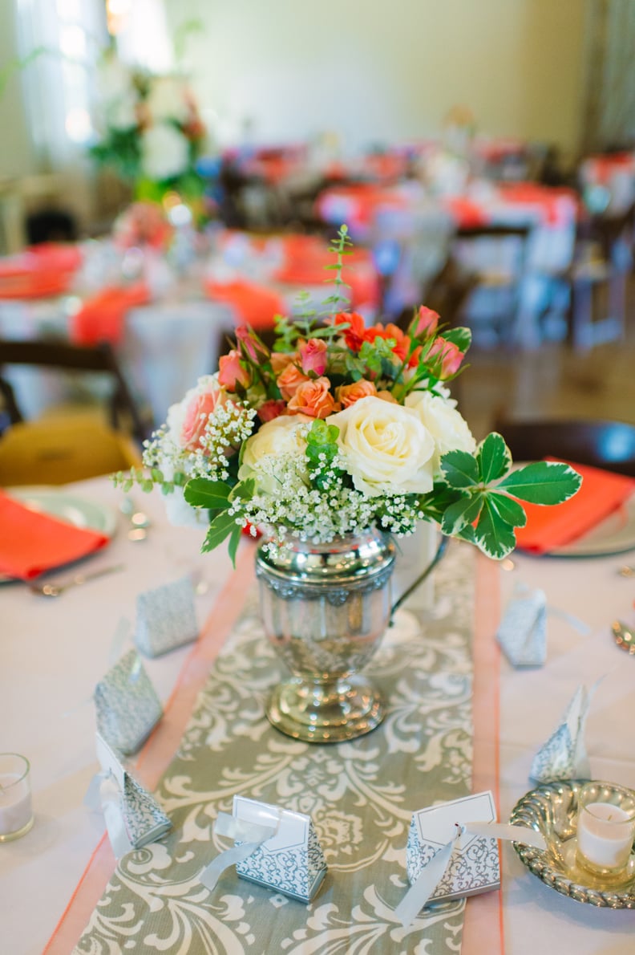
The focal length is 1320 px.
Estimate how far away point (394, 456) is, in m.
0.925
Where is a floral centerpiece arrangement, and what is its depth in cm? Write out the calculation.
Pixel: (344, 436)
Edges: (165, 425), (577, 475)
Size in the image = √((577 − 165)² + (475 − 425)²) = 415 px
Physical size ≈ 30.2 cm
Depth = focal length × physical size ÷ size in the image = 1320 × 30.2 ÷ 415 = 96.1 cm
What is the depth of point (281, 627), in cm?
103.9
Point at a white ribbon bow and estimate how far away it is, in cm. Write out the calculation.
Pixel: (444, 857)
Edges: (394, 910), (524, 826)
Size in the image = √((524 − 394)² + (910 − 826)²) = 155 px
Physical size ≈ 10.3 cm
Depth = focal length × physical size ÷ size in the image = 1320 × 10.3 ÷ 155 = 87.7 cm
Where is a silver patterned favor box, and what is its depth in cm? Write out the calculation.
Pixel: (465, 852)
Edges: (448, 802), (463, 896)
Size in the image = √((463 − 448)² + (896 − 802)²) = 95 px
Physical size ≈ 6.4 cm
Depth = focal length × physical size ÷ size in the image = 1320 × 6.4 ÷ 95 = 88.9 cm
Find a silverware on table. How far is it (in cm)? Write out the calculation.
Pixel: (71, 582)
Edges: (31, 592), (124, 566)
Size in the image = √((124 − 31)² + (592 − 566)²) = 97 px
Physical size ≈ 9.1 cm
Depth = focal length × physical size ÷ size in the image = 1320 × 9.1 ÷ 97 = 123.8 cm
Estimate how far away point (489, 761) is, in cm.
102.2
